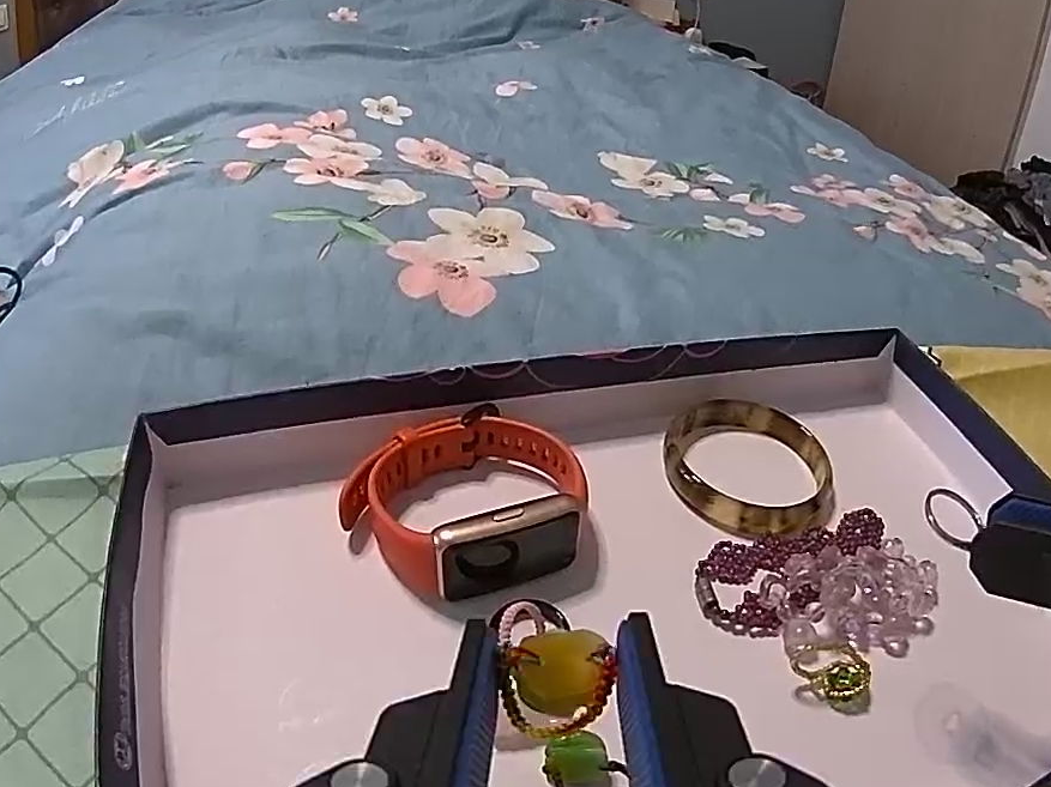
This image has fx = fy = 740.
From which side should air be blown at the white tray at (269,633) to move it toward the photo's middle, left or right?
Options: right | left
Answer: left
The white tray at (269,633) gets reached by a sideways scan starting at the image centre if the scan goes which way, left or right?
Options: right | left
Answer: left
